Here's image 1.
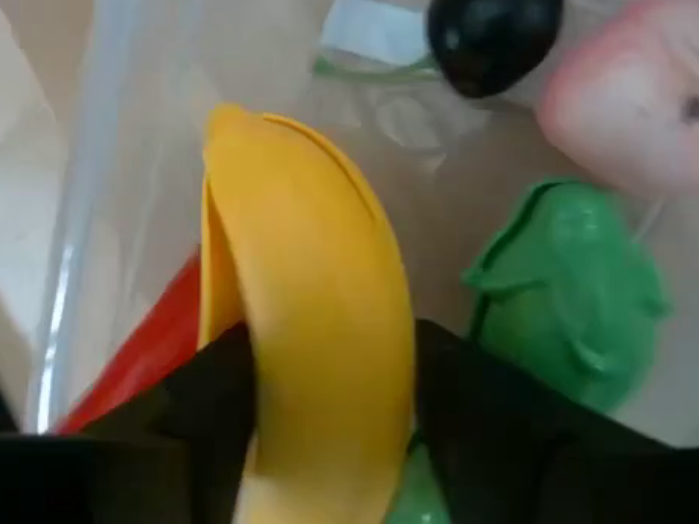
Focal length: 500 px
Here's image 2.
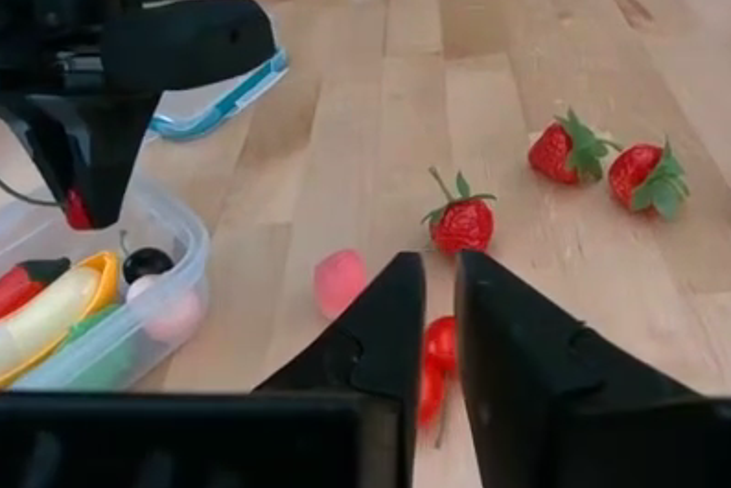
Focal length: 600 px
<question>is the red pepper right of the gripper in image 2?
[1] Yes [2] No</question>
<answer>[2]</answer>
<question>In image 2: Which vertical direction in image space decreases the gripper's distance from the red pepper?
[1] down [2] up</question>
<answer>[1]</answer>
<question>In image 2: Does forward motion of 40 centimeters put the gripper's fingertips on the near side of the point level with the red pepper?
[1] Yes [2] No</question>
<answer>[2]</answer>
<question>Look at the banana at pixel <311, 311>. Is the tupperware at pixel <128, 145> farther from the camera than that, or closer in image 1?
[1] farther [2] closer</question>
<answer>[1]</answer>
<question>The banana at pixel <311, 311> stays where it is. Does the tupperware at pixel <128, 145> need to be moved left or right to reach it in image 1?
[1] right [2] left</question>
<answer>[1]</answer>
